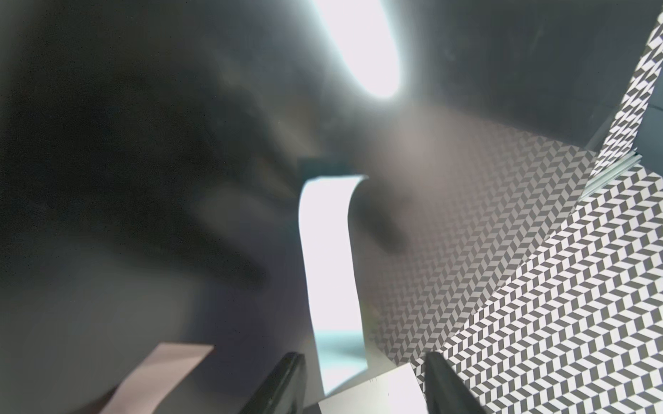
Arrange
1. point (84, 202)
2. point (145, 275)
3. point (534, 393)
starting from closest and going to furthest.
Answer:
1. point (84, 202)
2. point (145, 275)
3. point (534, 393)

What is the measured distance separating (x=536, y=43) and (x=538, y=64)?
0.015 meters

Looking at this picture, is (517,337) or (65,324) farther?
(517,337)

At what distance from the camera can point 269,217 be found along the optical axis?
0.321 feet

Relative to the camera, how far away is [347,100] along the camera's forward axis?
85 mm

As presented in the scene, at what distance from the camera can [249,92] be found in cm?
6.9

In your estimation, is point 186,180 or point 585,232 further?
point 585,232

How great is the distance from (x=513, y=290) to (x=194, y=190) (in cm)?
90.2

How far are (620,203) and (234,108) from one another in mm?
1018

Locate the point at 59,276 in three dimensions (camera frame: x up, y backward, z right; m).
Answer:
(-0.018, -0.071, -0.077)

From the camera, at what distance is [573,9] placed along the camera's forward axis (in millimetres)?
116

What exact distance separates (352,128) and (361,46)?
25mm

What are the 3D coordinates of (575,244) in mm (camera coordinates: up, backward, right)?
(-101, -660, 707)

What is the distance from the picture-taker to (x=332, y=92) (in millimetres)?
81

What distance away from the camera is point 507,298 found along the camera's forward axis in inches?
27.76

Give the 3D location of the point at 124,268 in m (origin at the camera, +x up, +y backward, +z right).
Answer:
(-0.019, -0.080, -0.066)

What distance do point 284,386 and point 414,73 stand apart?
115mm

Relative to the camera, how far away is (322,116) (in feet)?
0.276

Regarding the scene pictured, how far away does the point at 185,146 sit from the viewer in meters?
0.068

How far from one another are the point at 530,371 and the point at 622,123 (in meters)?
0.623

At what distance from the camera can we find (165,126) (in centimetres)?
6.3

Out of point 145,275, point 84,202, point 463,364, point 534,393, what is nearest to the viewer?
point 84,202

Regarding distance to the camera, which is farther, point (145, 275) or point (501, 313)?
point (501, 313)
